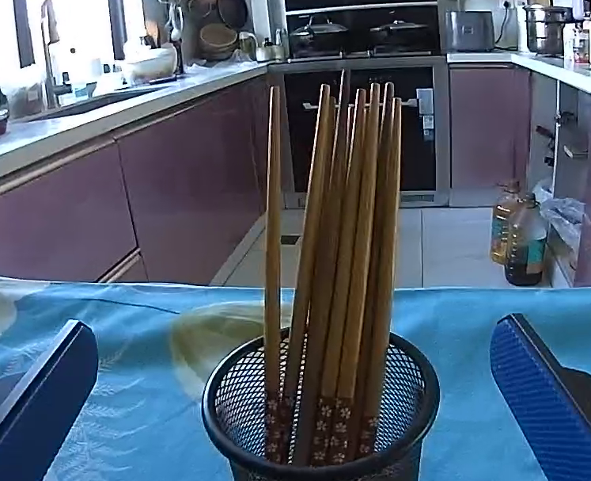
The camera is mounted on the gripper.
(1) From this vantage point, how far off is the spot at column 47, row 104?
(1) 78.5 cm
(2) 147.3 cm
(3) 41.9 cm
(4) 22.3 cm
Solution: (2)
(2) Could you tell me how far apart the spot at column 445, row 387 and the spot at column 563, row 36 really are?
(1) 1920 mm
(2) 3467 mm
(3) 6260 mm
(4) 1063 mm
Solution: (1)
